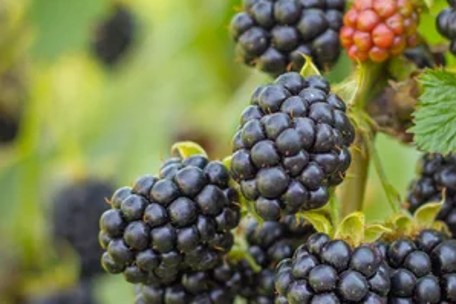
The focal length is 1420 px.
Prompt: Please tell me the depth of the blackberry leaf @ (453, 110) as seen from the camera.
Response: Depth: 24.4 cm.

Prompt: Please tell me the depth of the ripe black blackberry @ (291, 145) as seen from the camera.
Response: Depth: 22.9 cm.

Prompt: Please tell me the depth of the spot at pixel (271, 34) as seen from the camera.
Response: Depth: 26.5 cm.

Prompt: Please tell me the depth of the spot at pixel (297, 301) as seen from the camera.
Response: Depth: 23.2 cm.

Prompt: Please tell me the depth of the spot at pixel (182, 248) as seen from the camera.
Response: Depth: 24.3 cm.

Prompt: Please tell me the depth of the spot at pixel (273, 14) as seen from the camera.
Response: Depth: 26.4 cm.

